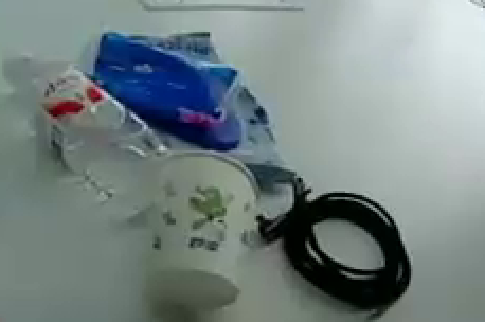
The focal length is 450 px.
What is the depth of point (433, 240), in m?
0.382
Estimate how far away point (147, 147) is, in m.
0.296
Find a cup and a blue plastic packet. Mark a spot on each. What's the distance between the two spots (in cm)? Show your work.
Cup: at (204, 217), depth ≈ 25.1 cm
Blue plastic packet: at (181, 94), depth ≈ 38.4 cm
Offset across the image ≈ 9.2 cm
Depth offset = 38.4 - 25.1 = 13.3 cm
Total distance = √(offset across the image² + depth offset²) = √(9.2² + 13.3²) = 16.2 cm
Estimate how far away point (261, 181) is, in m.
0.358
